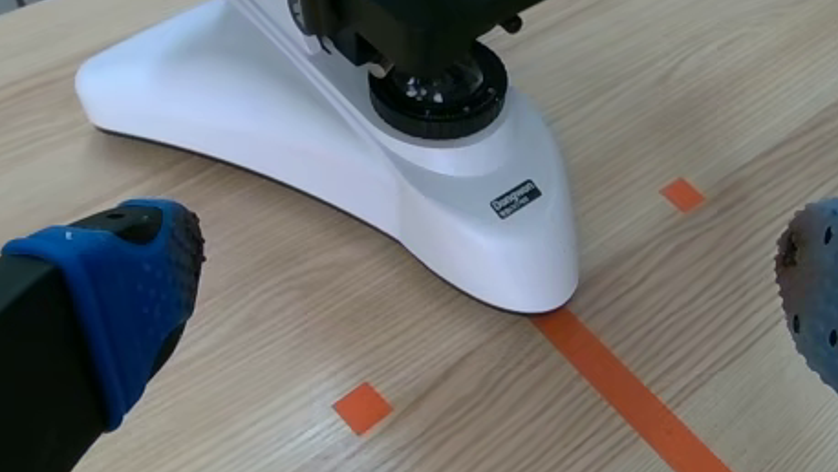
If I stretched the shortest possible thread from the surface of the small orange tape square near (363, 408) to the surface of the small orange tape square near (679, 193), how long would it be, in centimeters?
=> 19.7
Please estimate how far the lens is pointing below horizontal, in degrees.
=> 53
